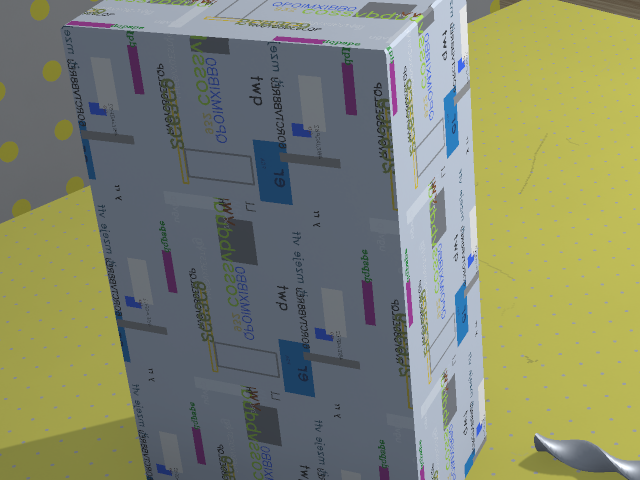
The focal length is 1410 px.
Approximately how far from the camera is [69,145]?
707 mm

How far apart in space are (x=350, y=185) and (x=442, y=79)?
42 mm

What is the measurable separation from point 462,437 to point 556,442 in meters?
0.033

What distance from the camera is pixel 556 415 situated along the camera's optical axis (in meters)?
0.479

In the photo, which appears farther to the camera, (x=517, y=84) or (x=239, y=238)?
(x=517, y=84)

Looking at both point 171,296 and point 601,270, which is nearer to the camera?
point 171,296

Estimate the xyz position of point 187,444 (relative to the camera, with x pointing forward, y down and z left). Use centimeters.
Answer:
(44.6, 6.5, 4.2)

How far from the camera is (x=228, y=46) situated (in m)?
0.367

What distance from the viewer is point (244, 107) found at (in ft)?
1.226

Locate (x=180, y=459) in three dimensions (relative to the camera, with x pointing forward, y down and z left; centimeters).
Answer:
(45.0, 7.0, 4.5)

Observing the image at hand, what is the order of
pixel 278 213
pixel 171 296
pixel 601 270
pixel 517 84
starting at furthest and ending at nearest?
pixel 517 84 > pixel 601 270 > pixel 171 296 > pixel 278 213

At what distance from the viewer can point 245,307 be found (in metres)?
0.408

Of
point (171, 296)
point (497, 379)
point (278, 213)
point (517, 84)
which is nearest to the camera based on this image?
point (278, 213)

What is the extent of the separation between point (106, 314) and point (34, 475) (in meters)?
0.102

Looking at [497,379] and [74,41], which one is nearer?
[74,41]

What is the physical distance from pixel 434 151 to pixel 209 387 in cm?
10.4

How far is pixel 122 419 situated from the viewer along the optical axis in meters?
0.501

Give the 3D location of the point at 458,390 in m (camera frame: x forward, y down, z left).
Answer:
(0.435, 0.046, -0.043)

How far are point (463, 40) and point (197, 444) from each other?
0.496 feet

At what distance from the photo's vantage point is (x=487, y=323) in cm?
53.4

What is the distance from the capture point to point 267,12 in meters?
0.381

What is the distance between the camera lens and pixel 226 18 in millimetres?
380

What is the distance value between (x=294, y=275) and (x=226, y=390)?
5.3 centimetres
